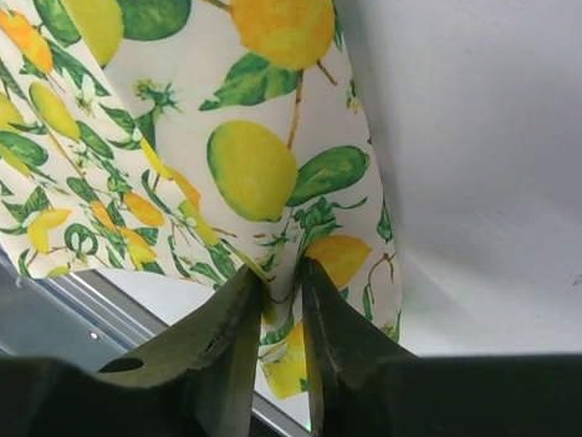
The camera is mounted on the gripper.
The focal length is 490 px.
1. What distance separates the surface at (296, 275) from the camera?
14.2 centimeters
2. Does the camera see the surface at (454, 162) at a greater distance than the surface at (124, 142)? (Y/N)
N
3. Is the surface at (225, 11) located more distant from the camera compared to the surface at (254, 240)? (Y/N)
N
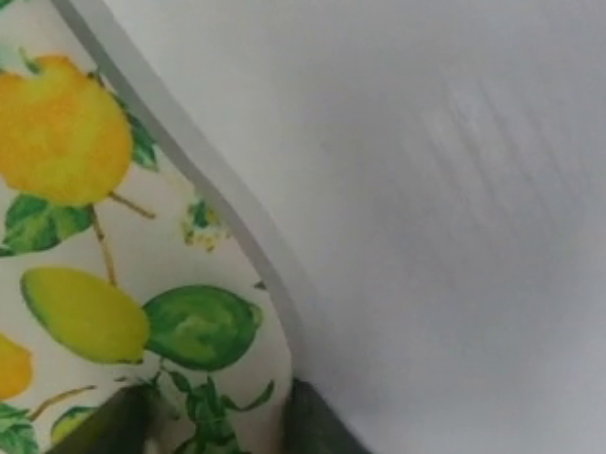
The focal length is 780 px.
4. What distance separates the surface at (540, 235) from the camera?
13.6 centimeters
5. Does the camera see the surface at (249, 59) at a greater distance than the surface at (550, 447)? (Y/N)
N
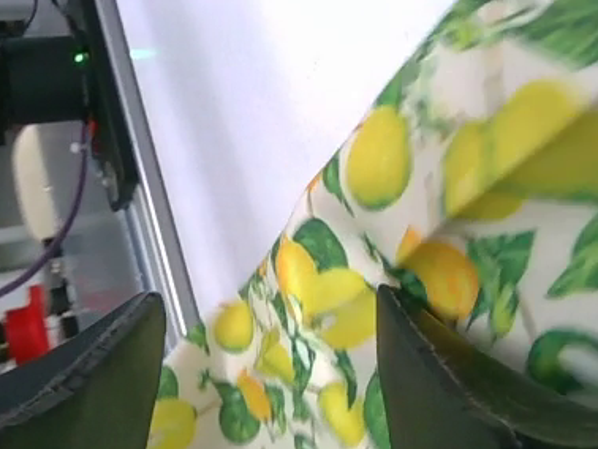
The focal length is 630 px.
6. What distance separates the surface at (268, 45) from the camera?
20.7 centimeters
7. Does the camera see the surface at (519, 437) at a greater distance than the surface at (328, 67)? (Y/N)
N
